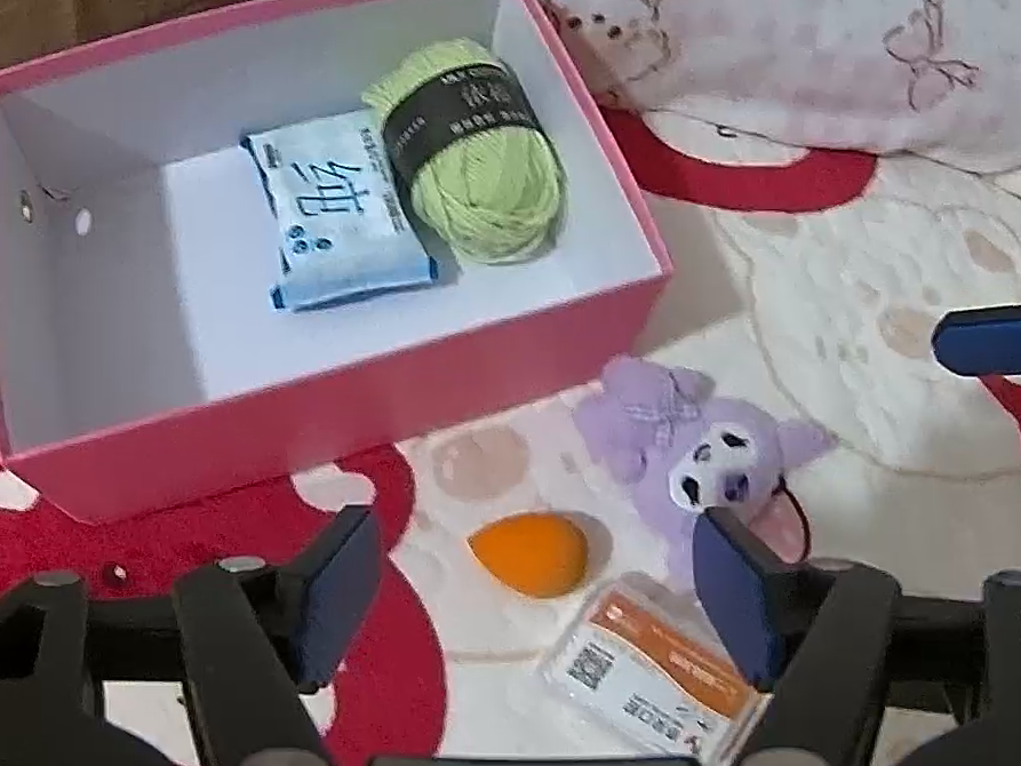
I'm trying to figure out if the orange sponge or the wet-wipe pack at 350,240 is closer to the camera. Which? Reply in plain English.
The orange sponge is closest.

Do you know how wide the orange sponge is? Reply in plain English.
About 4.7 cm, judging by the image.

